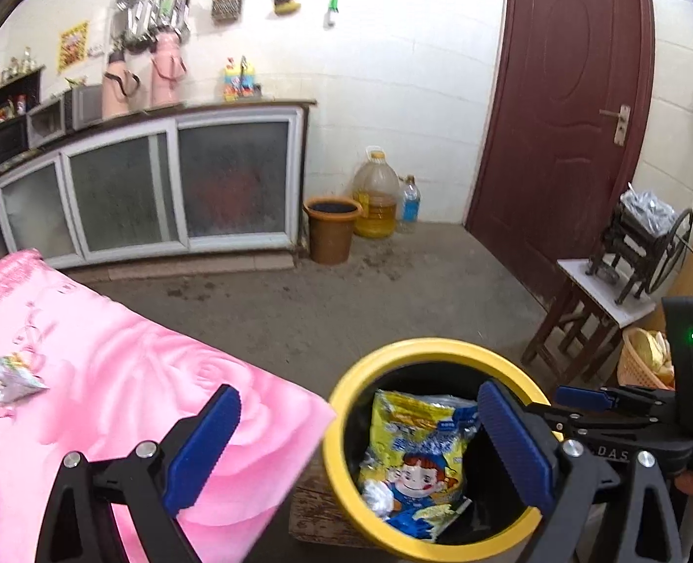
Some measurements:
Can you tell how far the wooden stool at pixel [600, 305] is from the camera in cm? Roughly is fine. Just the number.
61
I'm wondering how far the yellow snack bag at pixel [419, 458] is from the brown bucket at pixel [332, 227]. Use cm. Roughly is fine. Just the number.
110
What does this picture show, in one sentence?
Gripper jaws with blue pads are held near a yellow-rimmed bin with wrappers in it, in a room with a pink-covered table, a long counter and a closed door.
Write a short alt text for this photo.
Gripper over a bin in a kitchen
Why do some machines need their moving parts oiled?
Oil reduces friction, so the parts move smoothly and wear out more slowly.
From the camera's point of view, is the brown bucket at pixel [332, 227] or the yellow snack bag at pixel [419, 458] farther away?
brown bucket
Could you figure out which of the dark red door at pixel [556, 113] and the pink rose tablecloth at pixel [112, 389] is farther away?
dark red door
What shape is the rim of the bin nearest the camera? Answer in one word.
Round
